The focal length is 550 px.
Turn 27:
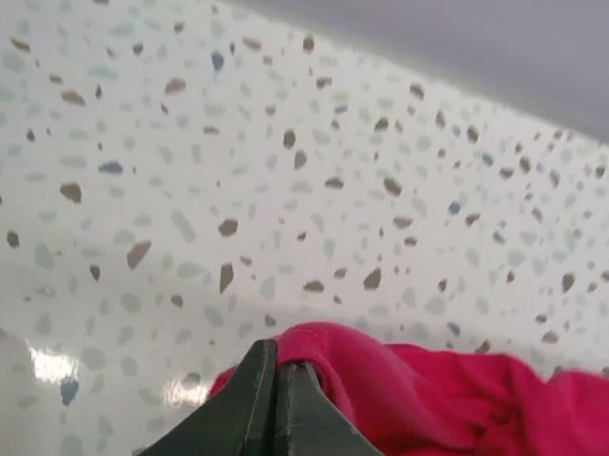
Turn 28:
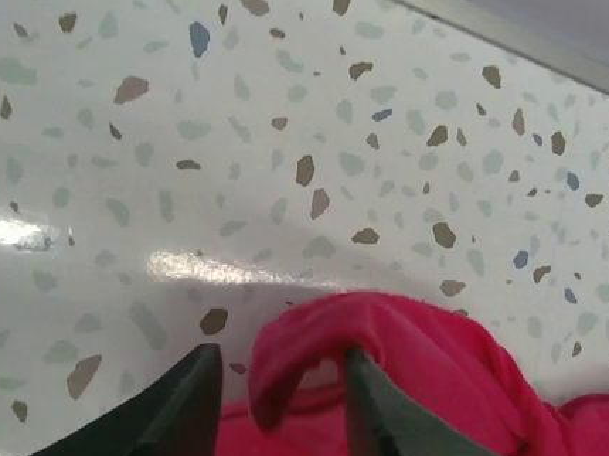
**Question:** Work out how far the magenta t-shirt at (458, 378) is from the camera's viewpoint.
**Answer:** 0.334 metres

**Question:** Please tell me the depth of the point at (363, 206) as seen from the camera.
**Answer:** 0.375 metres

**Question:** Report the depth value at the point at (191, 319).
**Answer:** 0.331 metres

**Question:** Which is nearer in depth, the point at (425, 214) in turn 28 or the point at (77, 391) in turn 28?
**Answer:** the point at (77, 391) in turn 28

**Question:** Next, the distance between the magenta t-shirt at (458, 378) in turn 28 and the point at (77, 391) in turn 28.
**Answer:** 0.225 metres

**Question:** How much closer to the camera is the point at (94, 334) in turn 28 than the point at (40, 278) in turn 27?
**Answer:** 0.108 metres

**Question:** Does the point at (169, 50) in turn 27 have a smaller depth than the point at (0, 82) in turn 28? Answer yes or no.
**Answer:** no

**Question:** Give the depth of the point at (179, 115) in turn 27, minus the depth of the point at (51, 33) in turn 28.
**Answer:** 0.191 metres

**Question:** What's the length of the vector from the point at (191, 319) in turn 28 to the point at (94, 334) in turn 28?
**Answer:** 0.056 metres

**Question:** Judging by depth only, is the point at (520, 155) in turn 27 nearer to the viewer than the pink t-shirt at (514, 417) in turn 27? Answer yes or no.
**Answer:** no

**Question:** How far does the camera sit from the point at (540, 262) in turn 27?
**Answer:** 0.577 metres

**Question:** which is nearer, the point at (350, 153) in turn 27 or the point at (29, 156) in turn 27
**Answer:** the point at (29, 156) in turn 27

